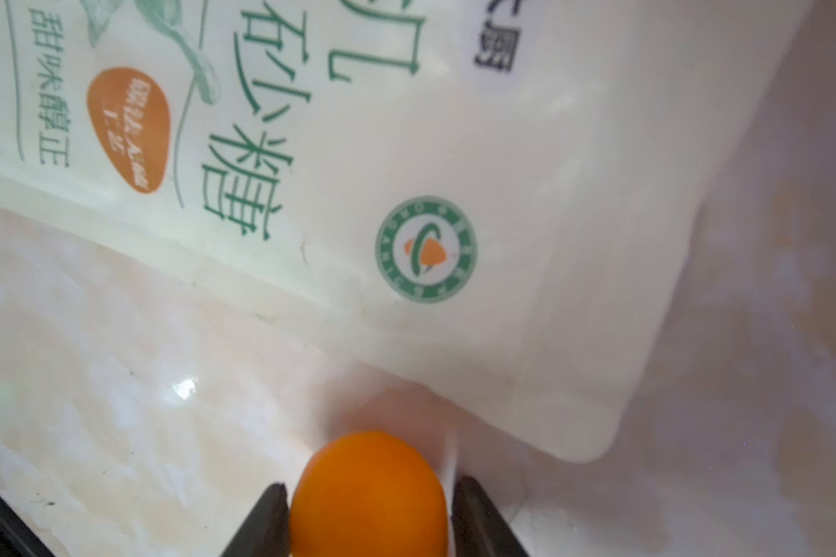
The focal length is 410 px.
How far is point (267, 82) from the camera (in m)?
0.079
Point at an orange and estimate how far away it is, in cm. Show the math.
Location: (368, 508)
Edges: (290, 532), (447, 524)
Apparent size = sqrt((447 - 290)**2 + (532 - 524)**2) = 157 px
True size ~ 3.2 cm
Depth = focal length * true size / apparent size = 410 * 3.2 / 157 = 8.4 cm
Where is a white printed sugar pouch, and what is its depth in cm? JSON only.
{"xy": [408, 131], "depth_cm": 7.1}
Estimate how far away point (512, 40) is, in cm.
6.1
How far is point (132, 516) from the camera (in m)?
0.142
